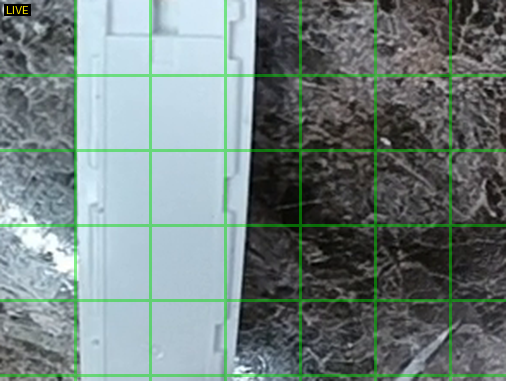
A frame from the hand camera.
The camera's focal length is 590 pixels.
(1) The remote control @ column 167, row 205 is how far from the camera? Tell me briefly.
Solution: Depth: 3.8 in.
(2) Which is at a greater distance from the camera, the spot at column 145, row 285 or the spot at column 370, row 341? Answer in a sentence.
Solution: My answer is the spot at column 370, row 341.
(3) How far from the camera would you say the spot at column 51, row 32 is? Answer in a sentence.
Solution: It's roughly 4.4 in from the lens.
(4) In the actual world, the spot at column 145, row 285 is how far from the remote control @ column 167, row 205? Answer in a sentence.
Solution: It's about 0.6 in.
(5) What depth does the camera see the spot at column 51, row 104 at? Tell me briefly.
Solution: 4.5 in, roughly.
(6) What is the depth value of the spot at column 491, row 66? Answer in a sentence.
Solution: I'd say 4.7 in.
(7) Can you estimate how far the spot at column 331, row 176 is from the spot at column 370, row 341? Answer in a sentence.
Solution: They're about 1.6 in apart.
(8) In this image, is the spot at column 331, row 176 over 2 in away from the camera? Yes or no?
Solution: yes
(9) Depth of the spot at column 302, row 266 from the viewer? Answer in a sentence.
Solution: It's 4.9 in away.
